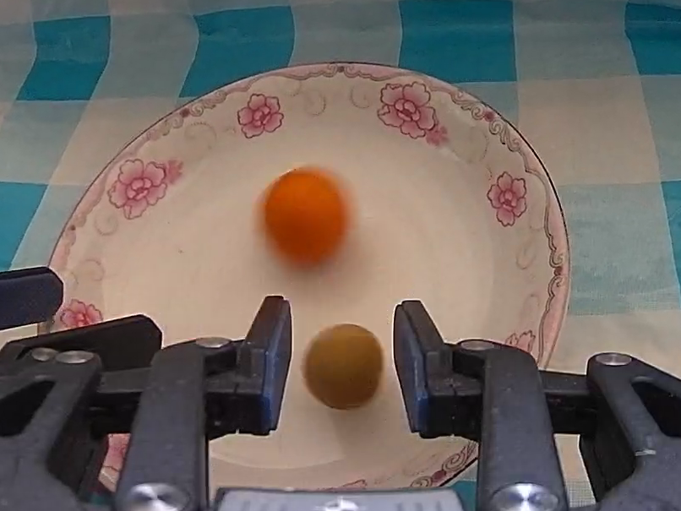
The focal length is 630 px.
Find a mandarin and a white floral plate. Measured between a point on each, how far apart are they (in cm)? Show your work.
Mandarin: pixel (302, 208), depth ≈ 21.3 cm
White floral plate: pixel (457, 220), depth ≈ 22.1 cm
Offset in the image plane ≈ 5.5 cm
Depth offset = 22.1 − 21.3 = 0.8 cm
Distance = √(offset in the image plane² + depth offset²) = √(5.5² + 0.8²) = 5.6 cm
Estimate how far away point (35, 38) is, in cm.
35.1
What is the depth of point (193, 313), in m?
0.22
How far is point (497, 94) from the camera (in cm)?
26.9
